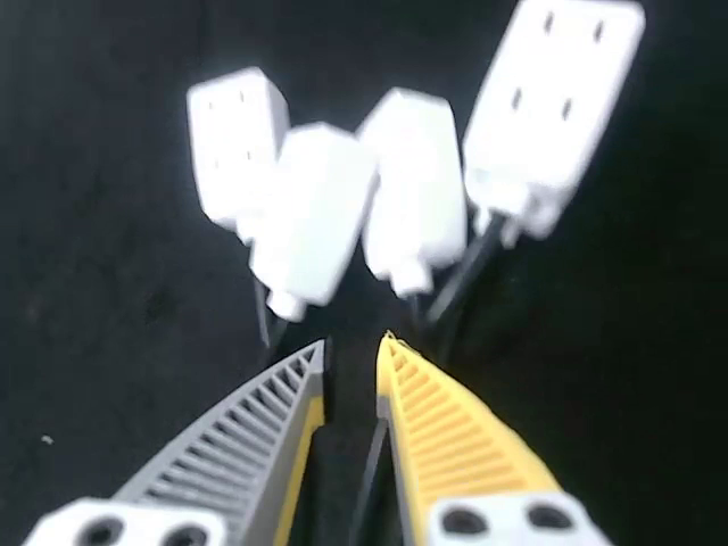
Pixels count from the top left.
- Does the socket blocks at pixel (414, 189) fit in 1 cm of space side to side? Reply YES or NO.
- NO
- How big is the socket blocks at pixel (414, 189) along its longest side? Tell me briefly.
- About 5.8 cm, I think.
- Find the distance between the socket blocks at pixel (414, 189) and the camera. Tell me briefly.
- The socket blocks at pixel (414, 189) sits about 14.3 cm away.
